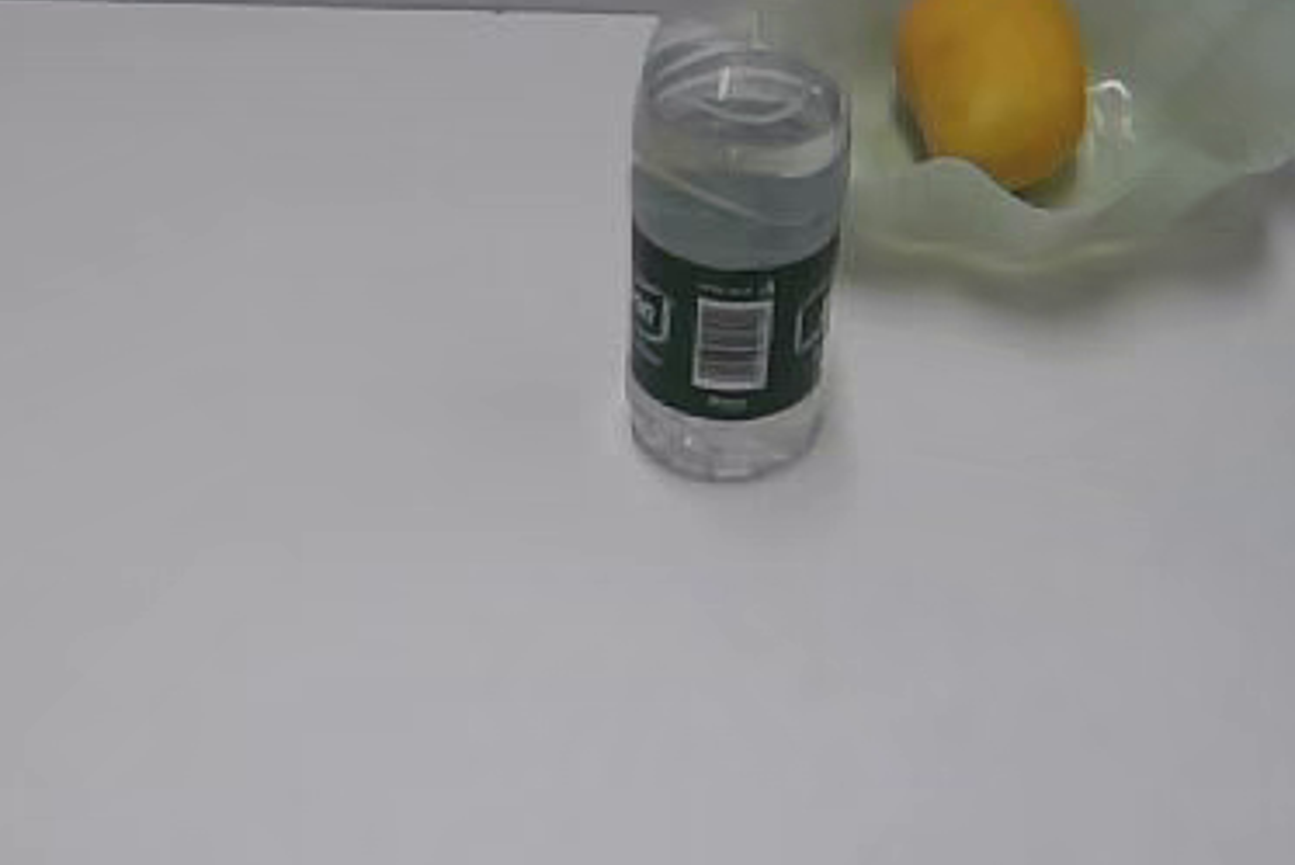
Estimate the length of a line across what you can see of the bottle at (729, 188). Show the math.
Real size ≈ 5.6 cm
Edge pixels: (632, 187), (844, 190)
Size in pixels = √((844 − 632)² + (190 − 187)²) = 212 px
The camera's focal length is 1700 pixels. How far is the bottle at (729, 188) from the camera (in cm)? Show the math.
Distance = focal length × real size / size in pixels = 1700 × 5.6 / 212 = 44.9 cm
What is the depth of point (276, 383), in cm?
52.8
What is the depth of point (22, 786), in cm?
42.1
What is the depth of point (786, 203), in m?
0.445
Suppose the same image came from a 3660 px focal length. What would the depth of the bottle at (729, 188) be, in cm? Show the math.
Distance = focal length × real size / size in pixels = 3660 × 5.6 / 212 = 96.7 cm
